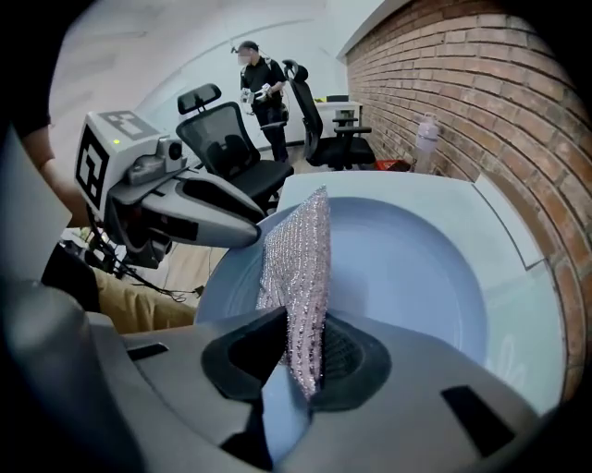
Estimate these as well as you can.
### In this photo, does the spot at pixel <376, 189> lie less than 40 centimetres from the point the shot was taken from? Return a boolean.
True

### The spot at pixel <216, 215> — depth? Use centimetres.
10.5

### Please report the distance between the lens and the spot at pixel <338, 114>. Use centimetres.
129.7

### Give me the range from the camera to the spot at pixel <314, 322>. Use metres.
0.077

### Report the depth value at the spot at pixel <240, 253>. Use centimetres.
13.5

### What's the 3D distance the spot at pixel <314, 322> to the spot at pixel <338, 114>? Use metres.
2.013

